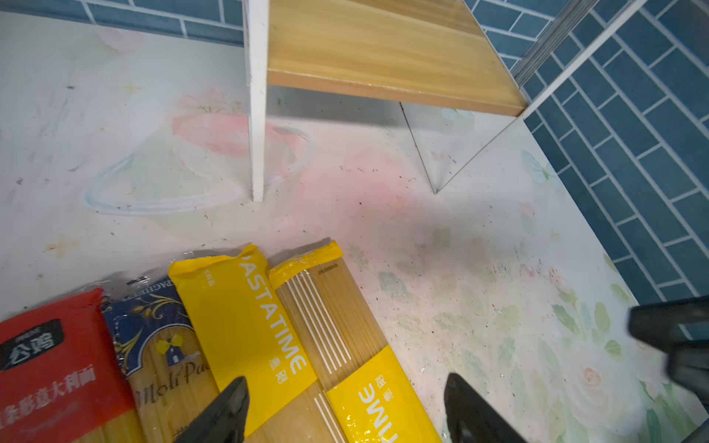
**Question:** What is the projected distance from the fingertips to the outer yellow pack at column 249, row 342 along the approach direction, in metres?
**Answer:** 0.108 metres

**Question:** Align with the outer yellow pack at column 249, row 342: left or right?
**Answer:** left

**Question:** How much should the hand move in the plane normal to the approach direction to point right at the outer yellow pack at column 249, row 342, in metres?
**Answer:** 0.087 metres to the left; 0.094 metres down

